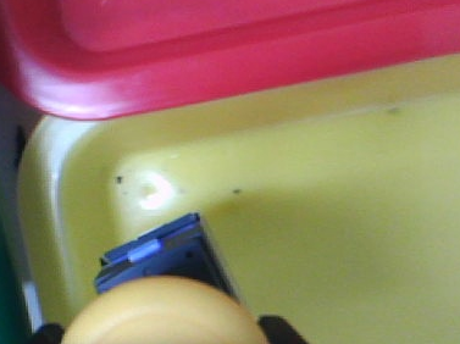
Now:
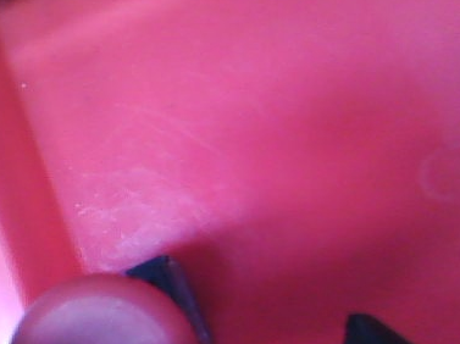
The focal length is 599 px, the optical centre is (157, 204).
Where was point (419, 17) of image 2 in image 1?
out of view
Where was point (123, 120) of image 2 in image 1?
out of view
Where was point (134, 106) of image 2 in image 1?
out of view
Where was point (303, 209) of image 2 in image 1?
out of view
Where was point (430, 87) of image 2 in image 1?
out of view
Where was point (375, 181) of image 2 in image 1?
out of view
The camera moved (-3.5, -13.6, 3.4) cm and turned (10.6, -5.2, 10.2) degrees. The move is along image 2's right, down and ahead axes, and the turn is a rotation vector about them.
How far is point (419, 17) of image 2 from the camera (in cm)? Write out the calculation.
In image 1: out of view, so can't triangulate
Estimated depth ≈ 17.8 cm
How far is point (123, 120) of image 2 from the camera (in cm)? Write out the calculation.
In image 1: out of view, so can't triangulate
Estimated depth ≈ 18.9 cm
